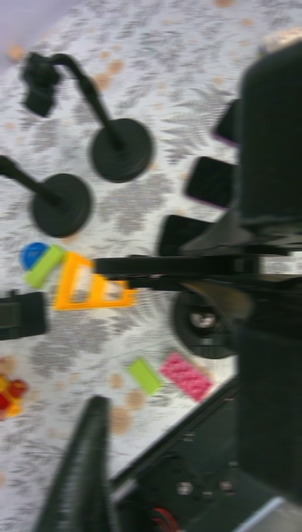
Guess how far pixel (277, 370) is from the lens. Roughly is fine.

0.03 metres

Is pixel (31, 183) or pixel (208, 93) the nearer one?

pixel (31, 183)

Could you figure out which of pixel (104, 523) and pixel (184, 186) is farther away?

pixel (184, 186)

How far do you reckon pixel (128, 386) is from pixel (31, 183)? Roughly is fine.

0.32 metres

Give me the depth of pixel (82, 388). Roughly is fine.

0.41 metres

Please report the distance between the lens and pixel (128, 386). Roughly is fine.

0.40 metres

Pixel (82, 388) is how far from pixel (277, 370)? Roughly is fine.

0.44 metres

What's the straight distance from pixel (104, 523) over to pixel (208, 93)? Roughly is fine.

0.53 metres

